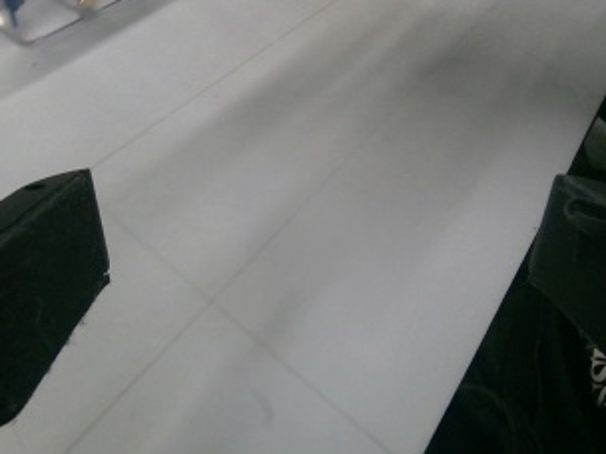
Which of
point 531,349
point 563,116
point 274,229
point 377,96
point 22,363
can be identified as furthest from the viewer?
point 563,116

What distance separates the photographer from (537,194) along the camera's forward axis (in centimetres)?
26.2

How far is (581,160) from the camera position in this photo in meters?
0.29

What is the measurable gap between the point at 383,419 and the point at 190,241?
11.5cm

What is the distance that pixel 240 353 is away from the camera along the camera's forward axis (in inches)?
7.12

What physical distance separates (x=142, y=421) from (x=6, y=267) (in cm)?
12.2

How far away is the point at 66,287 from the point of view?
7.4 cm

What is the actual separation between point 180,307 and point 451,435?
13.9 cm

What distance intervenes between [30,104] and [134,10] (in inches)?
3.88

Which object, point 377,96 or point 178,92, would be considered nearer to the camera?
point 178,92

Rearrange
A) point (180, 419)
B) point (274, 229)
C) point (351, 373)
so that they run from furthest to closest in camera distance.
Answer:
point (274, 229) → point (351, 373) → point (180, 419)

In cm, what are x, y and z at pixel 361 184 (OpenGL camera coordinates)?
(3.2, 2.4, -24.0)

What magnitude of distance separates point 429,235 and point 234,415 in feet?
0.43

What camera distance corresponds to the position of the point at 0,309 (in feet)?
0.20

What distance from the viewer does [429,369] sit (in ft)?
0.64

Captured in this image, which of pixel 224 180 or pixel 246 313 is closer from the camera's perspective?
pixel 246 313

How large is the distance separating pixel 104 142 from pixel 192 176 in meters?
0.05

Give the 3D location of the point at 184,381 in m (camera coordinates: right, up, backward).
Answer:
(-0.048, -0.062, -0.171)

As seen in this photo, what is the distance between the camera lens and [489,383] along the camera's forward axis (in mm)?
223

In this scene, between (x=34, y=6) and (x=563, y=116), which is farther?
(x=563, y=116)

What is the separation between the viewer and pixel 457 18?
0.34m

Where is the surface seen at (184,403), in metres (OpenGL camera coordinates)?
(-0.047, -0.069, -0.167)

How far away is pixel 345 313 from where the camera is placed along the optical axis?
200 millimetres
